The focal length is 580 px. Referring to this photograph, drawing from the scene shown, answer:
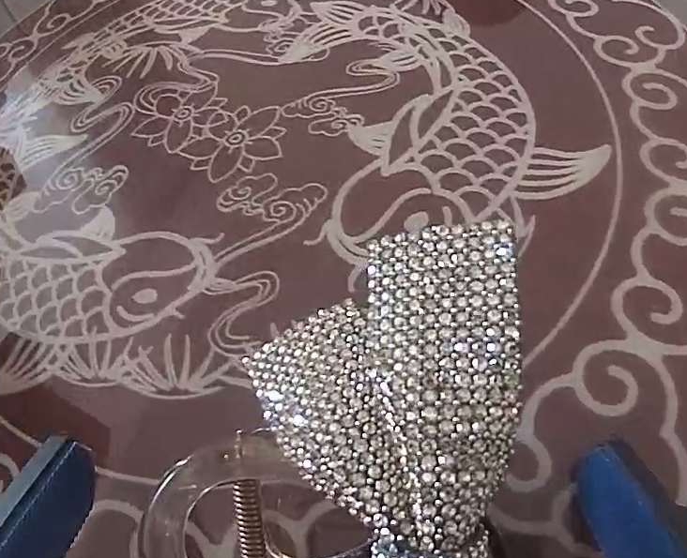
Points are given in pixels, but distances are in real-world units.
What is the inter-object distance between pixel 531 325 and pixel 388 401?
0.234ft

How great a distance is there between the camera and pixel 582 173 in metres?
0.152

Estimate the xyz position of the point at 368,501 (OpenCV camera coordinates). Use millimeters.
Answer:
(3, 28, 70)

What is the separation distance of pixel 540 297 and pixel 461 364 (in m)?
0.073

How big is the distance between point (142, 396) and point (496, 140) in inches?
4.78

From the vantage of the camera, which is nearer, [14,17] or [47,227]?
[47,227]

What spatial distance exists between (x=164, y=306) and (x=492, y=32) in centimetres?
14.4

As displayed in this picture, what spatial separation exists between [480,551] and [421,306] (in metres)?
0.033

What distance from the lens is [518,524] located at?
0.110m

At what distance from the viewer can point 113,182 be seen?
0.588 feet

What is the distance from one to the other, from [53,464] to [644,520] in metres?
0.107

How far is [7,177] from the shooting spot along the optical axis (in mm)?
193

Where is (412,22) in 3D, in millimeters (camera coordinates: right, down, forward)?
(26, -94, 197)

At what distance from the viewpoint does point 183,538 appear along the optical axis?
0.118 m

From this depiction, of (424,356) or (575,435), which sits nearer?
(424,356)

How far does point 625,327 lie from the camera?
12.8cm

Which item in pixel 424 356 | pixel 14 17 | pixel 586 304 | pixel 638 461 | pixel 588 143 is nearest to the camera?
pixel 424 356

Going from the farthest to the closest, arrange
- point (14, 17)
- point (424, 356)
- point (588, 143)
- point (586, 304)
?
point (14, 17) > point (588, 143) > point (586, 304) > point (424, 356)

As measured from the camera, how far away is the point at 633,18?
18.5 centimetres

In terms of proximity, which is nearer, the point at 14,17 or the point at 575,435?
the point at 575,435

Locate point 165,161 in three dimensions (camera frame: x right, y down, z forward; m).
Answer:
(-0.058, -0.038, 0.179)

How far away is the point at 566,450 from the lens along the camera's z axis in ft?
0.381

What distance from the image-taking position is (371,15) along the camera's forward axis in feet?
0.667
